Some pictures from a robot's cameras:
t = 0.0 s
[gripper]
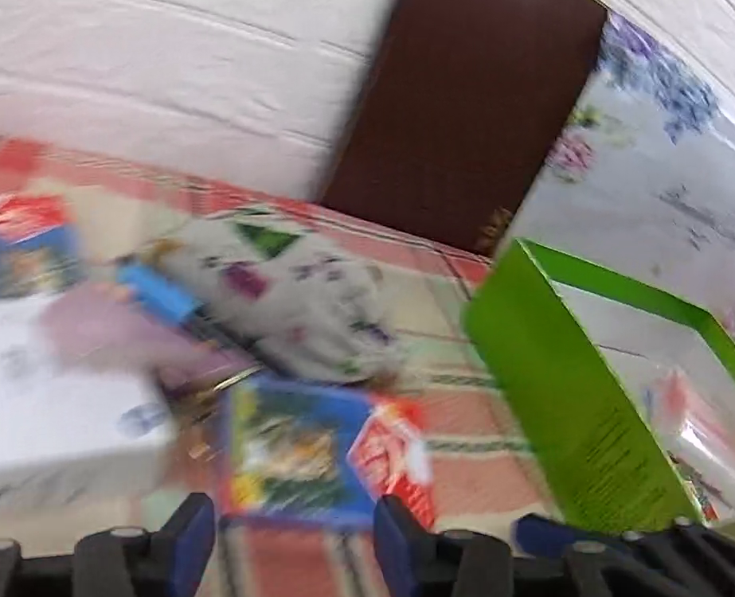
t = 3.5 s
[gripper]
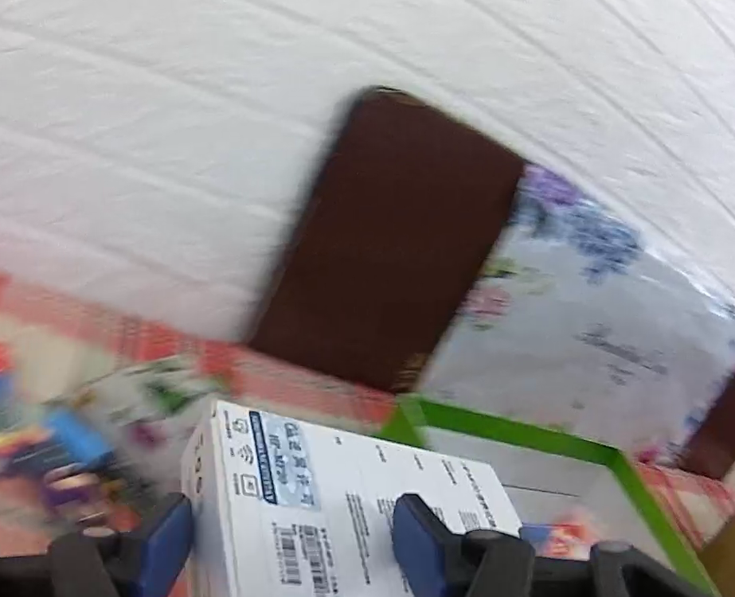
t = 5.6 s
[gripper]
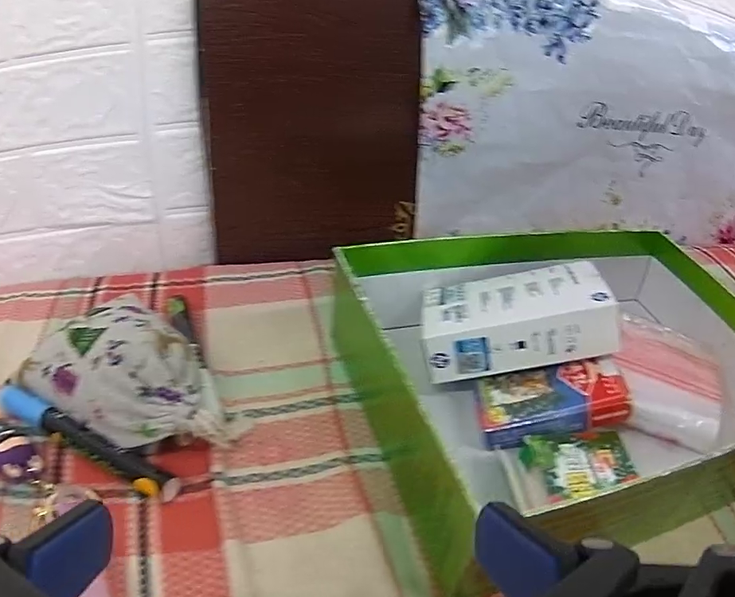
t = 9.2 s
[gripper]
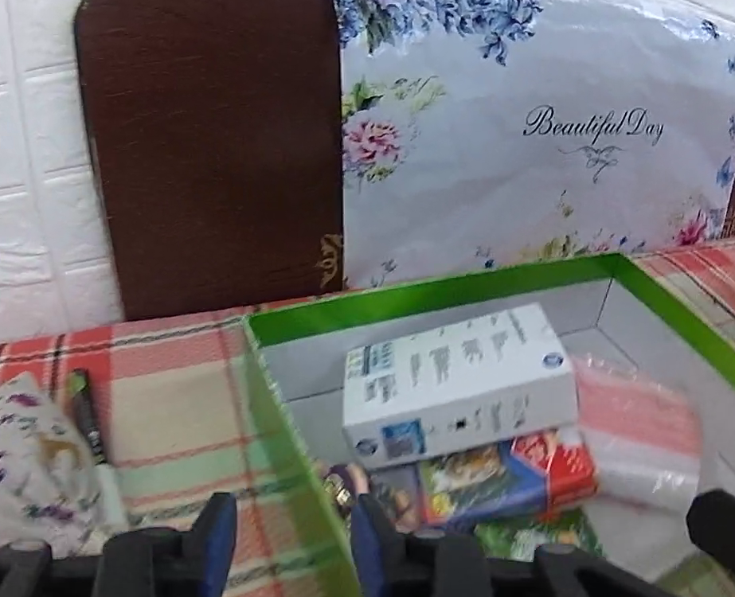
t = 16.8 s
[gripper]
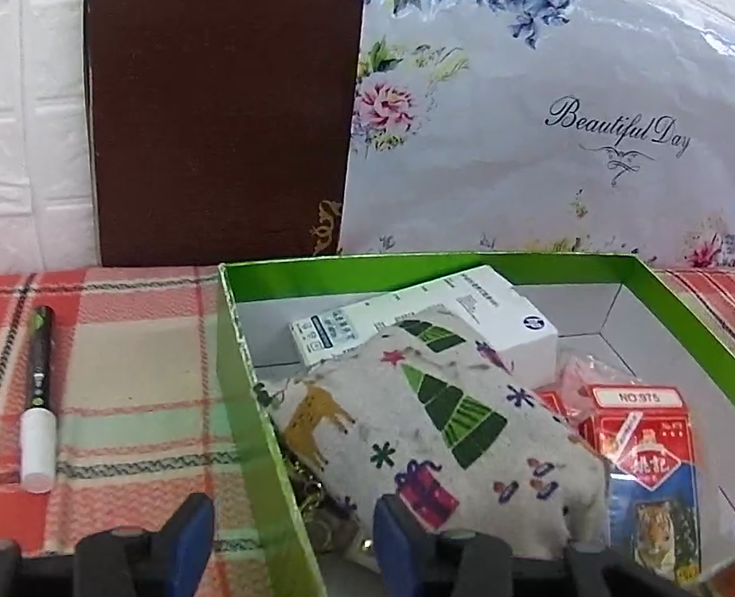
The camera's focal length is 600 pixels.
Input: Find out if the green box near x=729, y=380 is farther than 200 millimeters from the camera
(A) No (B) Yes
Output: (B) Yes
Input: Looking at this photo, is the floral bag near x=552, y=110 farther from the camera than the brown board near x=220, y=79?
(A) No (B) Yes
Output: (B) Yes
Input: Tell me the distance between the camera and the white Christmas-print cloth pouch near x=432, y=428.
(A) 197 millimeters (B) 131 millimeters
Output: (A) 197 millimeters
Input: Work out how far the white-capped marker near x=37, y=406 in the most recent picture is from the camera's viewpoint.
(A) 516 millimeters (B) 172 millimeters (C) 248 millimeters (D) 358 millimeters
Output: (C) 248 millimeters
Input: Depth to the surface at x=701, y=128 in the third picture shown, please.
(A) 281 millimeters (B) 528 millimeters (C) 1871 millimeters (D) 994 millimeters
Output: (B) 528 millimeters
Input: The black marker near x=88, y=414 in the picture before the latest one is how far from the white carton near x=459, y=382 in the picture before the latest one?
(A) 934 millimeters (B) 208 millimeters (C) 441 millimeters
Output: (B) 208 millimeters
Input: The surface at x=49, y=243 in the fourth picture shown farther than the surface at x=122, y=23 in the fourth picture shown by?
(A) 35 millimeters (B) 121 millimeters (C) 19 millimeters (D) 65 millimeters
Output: (D) 65 millimeters
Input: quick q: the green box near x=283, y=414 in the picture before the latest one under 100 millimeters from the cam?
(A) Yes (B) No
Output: (B) No
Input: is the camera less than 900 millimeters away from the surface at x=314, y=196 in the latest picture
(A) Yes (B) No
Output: (A) Yes
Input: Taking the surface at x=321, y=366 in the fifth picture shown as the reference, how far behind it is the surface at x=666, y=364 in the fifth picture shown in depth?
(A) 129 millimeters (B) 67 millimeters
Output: (A) 129 millimeters
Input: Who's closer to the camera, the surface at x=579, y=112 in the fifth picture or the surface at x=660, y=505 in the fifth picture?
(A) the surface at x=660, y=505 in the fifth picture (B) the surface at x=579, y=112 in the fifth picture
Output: (A) the surface at x=660, y=505 in the fifth picture
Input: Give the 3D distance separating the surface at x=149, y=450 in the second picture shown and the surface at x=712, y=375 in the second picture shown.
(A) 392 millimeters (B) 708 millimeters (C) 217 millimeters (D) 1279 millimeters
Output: (B) 708 millimeters
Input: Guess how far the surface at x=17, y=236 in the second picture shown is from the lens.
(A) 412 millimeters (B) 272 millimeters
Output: (A) 412 millimeters
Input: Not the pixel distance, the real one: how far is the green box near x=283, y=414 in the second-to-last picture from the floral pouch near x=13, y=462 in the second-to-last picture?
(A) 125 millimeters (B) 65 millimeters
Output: (A) 125 millimeters
